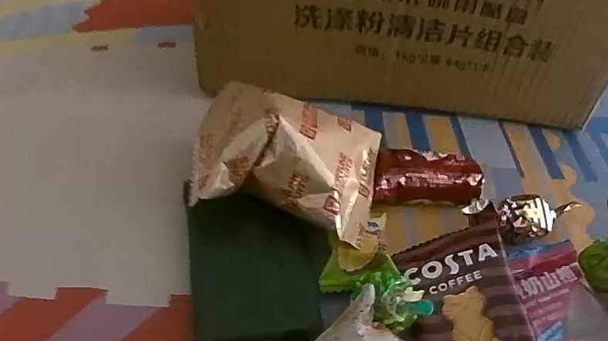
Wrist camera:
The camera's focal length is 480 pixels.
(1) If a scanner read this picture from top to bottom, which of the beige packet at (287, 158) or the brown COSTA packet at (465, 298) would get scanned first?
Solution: the beige packet
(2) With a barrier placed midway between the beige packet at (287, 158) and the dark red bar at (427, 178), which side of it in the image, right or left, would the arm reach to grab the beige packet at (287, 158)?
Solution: left
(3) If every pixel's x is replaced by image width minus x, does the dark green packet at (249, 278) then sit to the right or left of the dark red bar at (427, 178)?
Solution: right
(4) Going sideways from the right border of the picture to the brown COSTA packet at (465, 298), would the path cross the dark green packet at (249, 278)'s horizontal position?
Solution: no
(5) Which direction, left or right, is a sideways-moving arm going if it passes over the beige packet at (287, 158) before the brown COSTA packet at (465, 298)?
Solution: right
